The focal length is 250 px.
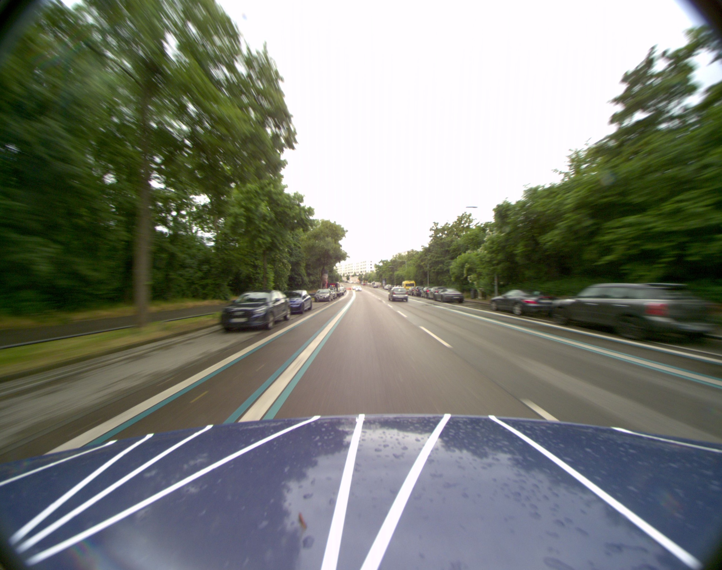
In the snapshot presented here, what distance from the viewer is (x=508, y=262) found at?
21886 mm

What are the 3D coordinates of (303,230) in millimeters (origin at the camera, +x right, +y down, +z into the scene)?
(-4162, -4037, 17924)

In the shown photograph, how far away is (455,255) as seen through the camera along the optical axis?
116 feet

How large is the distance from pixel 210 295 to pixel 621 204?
26.6 meters

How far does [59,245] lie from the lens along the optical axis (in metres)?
11.3

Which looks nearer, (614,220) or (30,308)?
(30,308)

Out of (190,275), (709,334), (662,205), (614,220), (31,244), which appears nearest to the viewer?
(709,334)

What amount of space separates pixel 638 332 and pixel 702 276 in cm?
711

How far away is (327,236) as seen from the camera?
45.1 m

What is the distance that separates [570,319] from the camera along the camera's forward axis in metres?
9.08

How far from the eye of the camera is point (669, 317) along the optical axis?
6.40 m

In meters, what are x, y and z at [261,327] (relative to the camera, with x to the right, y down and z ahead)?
(-3.61, 1.40, 9.02)

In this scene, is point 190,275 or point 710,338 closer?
point 710,338

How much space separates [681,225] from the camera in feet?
32.5

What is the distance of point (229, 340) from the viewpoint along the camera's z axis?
27.5 feet

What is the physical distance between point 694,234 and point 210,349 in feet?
53.9

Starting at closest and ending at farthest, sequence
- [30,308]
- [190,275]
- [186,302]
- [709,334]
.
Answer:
[709,334] < [30,308] < [186,302] < [190,275]

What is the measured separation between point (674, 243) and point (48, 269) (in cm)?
2227

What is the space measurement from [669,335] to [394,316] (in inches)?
354

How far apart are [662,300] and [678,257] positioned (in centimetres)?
566

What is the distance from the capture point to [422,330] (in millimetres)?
9068

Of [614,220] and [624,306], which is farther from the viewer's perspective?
[614,220]

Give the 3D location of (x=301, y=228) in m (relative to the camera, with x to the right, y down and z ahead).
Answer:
(-4.27, -4.13, 17.79)
